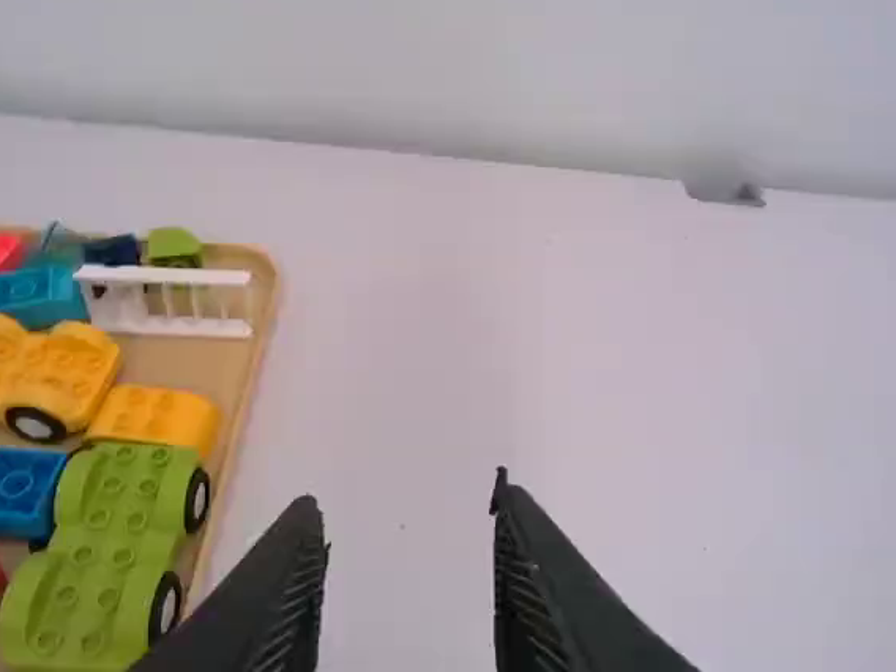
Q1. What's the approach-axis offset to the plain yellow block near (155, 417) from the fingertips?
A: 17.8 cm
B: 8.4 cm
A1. A

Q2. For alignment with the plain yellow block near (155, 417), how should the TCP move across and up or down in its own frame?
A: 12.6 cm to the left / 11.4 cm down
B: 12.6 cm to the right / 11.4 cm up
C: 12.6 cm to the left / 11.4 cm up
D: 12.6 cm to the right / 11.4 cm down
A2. A

